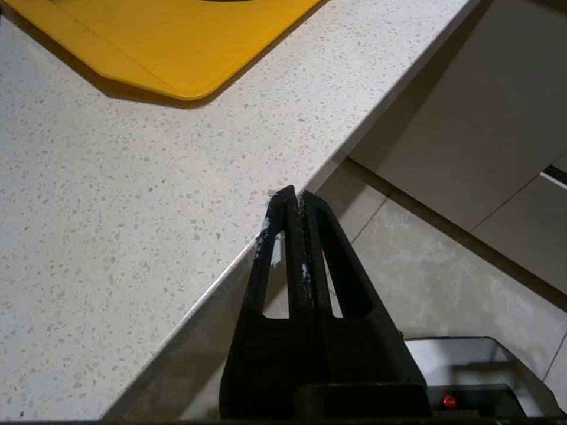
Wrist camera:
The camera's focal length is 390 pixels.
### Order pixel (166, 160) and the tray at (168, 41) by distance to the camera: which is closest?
pixel (166, 160)

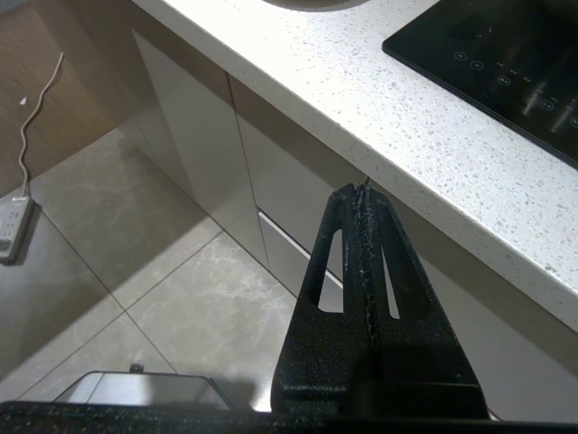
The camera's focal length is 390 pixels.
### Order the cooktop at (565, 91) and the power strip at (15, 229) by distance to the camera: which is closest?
cooktop

